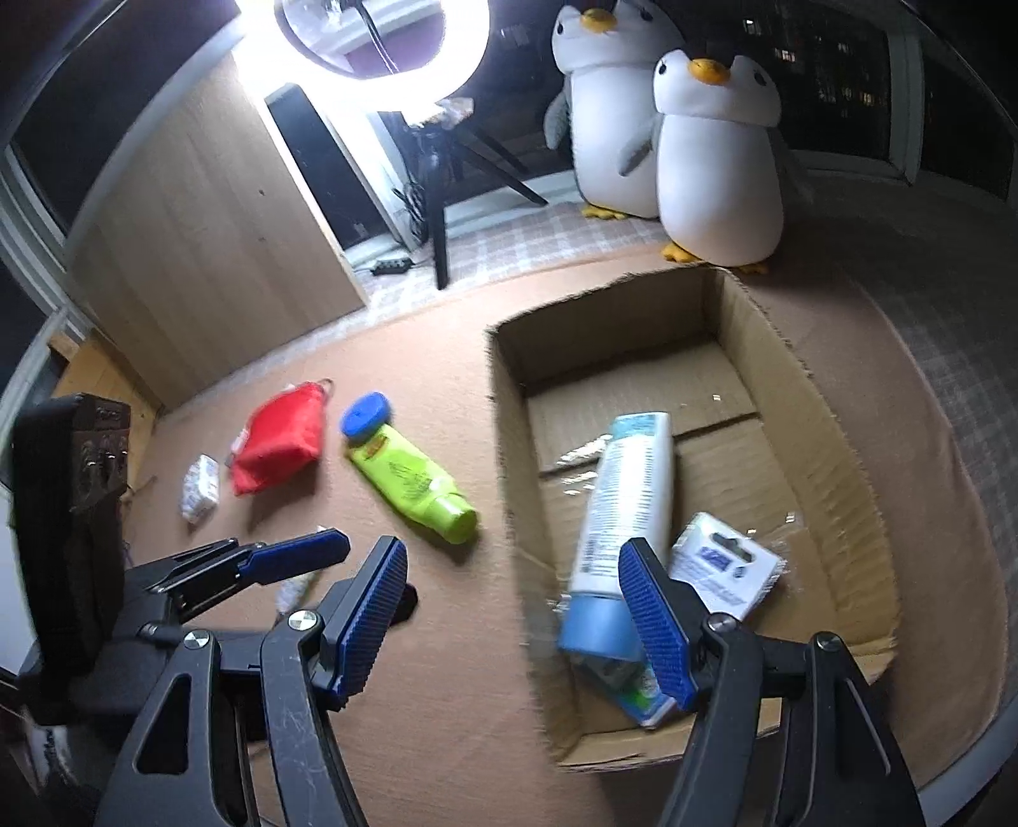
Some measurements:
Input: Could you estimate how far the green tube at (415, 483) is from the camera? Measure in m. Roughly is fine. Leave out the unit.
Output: 0.28
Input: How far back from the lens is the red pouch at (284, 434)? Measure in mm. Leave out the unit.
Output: 313
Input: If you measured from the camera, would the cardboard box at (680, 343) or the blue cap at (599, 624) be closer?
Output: blue cap
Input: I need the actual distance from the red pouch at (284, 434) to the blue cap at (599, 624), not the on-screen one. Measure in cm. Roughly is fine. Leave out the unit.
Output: 30
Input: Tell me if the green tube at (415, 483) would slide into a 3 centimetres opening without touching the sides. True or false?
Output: False
